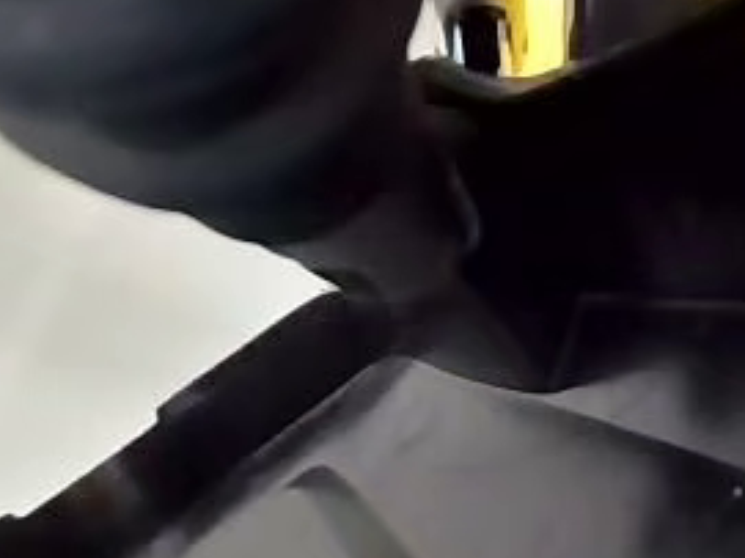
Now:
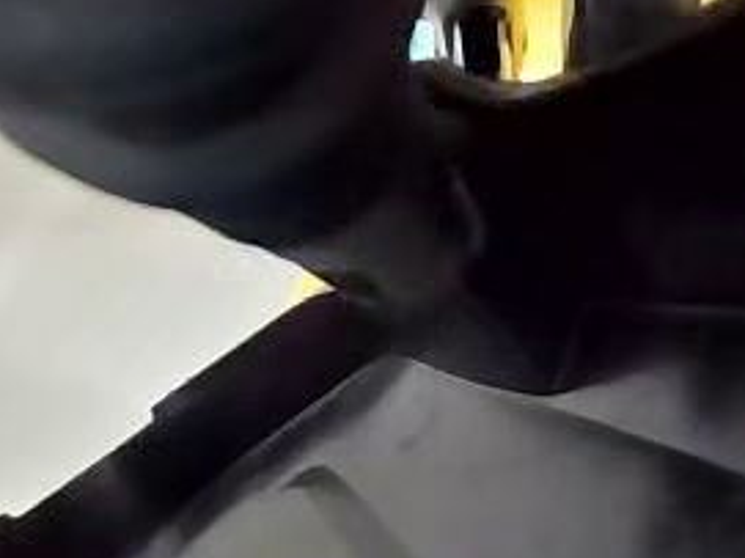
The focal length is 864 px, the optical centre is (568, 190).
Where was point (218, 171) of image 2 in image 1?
on the gripper
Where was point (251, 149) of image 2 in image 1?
on the gripper
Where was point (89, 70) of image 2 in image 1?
on the gripper
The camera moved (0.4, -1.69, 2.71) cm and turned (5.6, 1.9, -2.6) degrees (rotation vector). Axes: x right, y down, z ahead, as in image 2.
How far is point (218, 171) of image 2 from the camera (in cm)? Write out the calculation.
In image 1: it moves with the camera, so can't triangulate
Depth: about 7.4 cm
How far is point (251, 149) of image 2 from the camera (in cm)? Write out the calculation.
In image 1: it moves with the camera, so can't triangulate
Depth: about 7.3 cm
